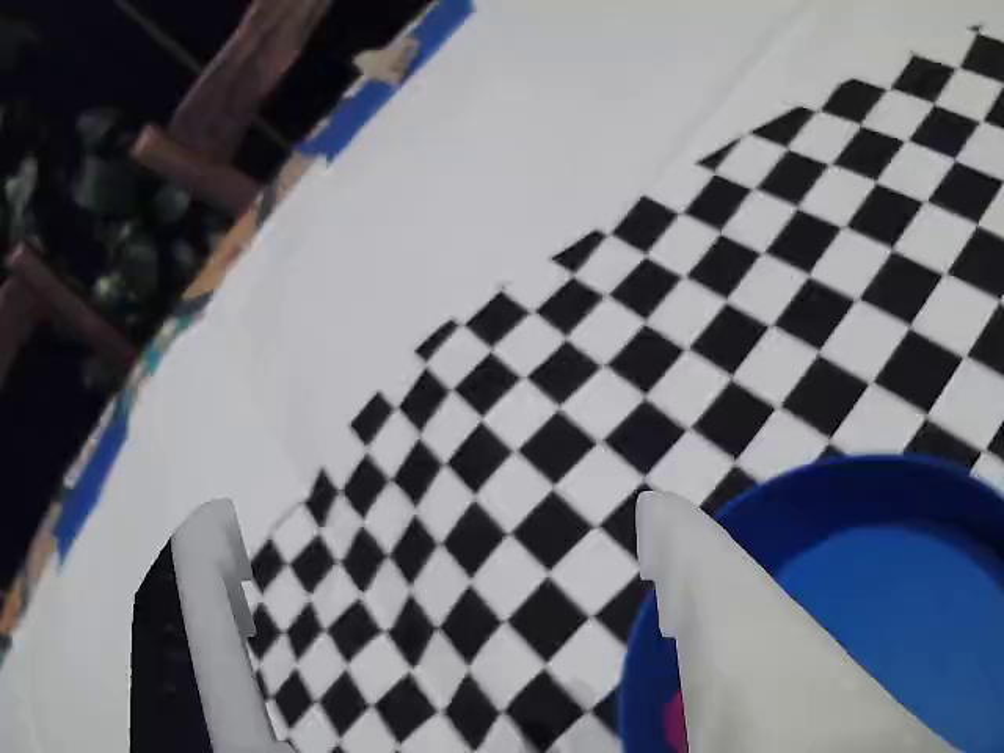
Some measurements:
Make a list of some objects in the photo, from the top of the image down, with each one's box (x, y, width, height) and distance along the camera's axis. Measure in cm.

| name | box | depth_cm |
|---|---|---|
| wooden chair | [132, 0, 199, 216] | 51.7 |
| wooden chair | [0, 243, 138, 146] | 64.6 |
| blue bowl | [618, 457, 386, 296] | 19.3 |

